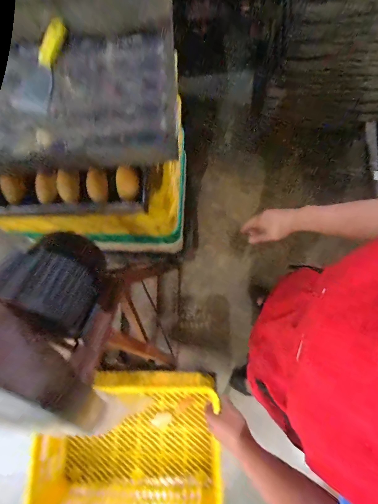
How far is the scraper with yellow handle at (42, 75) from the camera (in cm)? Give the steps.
Edge pixels: (62, 19), (16, 109)
Actual size ≈ 20.6 cm
Apparent size = √((62 − 16)² + (109 − 19)²) = 101 px
Focal length ≈ 230 px
Distance = focal length × actual size ÷ apparent size = 230 × 20.6 ÷ 101 = 46.9 cm
